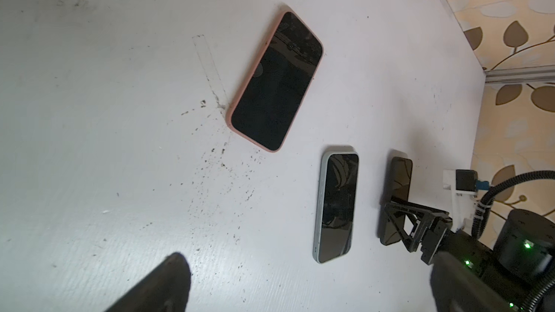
Query: If the pink phone at pixel x=276, y=82 tows the black phone at pixel x=400, y=173 behind it, which way is the pair heading in the image, left or right?
1: right 2: left
Result: 2: left
Query: Consider two claims. First: the pink phone at pixel x=276, y=82 is farther from the lens than the black phone at pixel x=400, y=173. Second: the black phone at pixel x=400, y=173 is farther from the lens than the pink phone at pixel x=276, y=82. Which one is wrong, the second claim or the first claim?
1: the second claim 2: the first claim
Result: 2: the first claim
Query: If a cover slid in from the right edge of the image, would the black phone at pixel x=400, y=173 be hidden before or after the pink phone at pixel x=276, y=82?
1: after 2: before
Result: 2: before
Query: If a radar at the camera scanned the scene, which of the black phone at pixel x=400, y=173 or the pink phone at pixel x=276, y=82 would give the shorter echo delay?
1: the black phone 2: the pink phone
Result: 2: the pink phone
